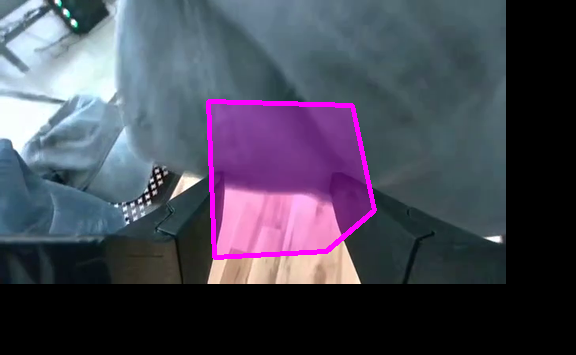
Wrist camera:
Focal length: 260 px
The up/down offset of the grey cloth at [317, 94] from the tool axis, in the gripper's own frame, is 0.041 meters up.
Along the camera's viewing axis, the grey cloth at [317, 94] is 0.091 meters out.
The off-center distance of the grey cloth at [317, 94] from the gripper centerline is 0.012 meters right.
